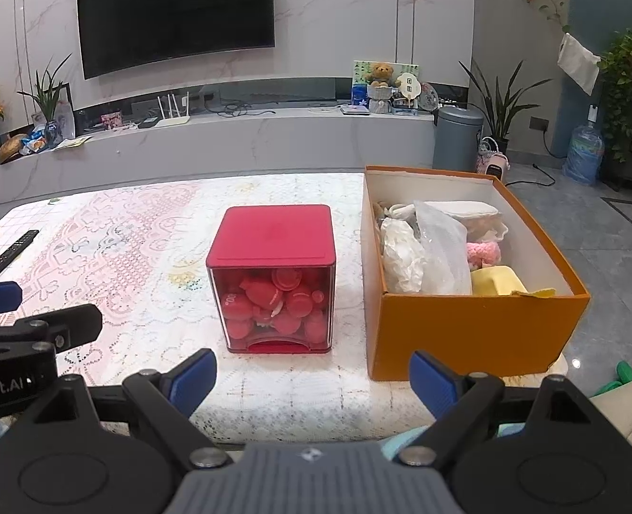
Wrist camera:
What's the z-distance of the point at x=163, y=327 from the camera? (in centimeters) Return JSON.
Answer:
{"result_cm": 40.2}
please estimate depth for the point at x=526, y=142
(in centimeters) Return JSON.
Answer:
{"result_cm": 206.9}
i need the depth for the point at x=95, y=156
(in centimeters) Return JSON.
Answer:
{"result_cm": 177.5}
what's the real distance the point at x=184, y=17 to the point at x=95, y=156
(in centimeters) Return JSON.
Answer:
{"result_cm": 94.7}
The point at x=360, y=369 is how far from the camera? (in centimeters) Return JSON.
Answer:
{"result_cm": 35.5}
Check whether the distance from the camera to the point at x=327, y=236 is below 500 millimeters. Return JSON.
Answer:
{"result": true}
